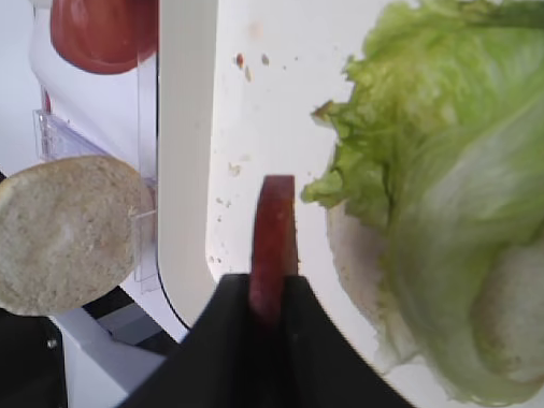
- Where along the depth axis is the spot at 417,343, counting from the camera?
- 15.3 centimetres.
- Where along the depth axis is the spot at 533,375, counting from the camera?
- 15.0 centimetres.
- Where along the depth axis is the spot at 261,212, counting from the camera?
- 11.1 centimetres.
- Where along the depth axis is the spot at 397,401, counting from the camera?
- 7.3 centimetres.
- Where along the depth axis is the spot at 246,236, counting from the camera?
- 25.0 centimetres.
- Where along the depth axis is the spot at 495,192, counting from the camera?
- 12.1 centimetres.
